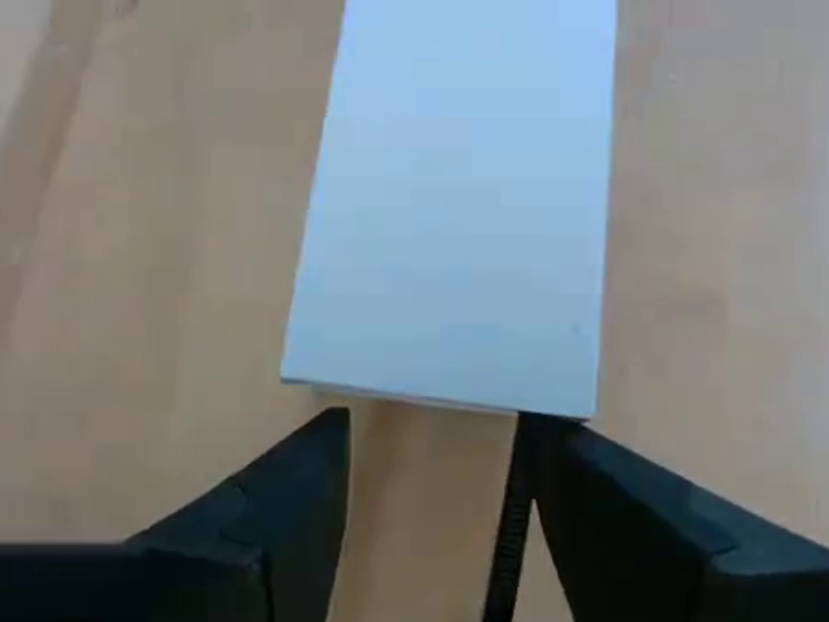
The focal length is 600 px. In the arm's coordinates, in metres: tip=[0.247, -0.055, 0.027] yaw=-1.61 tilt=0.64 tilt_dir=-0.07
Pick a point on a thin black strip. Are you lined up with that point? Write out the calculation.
Thin black strip: at (501, 569)
Where the gripper would land if lowered straight down: (443, 440)
Gap right in the image ≈ 0.017 m
Gap up in the image ≈ -0.025 m
Image right, in the arm's axes = (cos(yaw), sin(yaw)) = (cos(-1.61), sin(-1.61)) = (-0.039, -0.999)
Image up, in the arm's axes = (-sin(yaw), cos(yaw)) = (0.999, -0.039)
Move = gap right × image right + gap up × image up = 0.017 × (-0.039, -0.999) + (-0.025) × (0.999, -0.039) = (-0.026, -0.016) m
Target = tip + move = (0.247, -0.055) + (-0.026, -0.016) = (0.221, -0.071) m
Distance to move = √((-0.026)² + (-0.016)²) = 0.031 m
Lined up (within 0.02 m)? 0.031 ≥ 0.02, so no
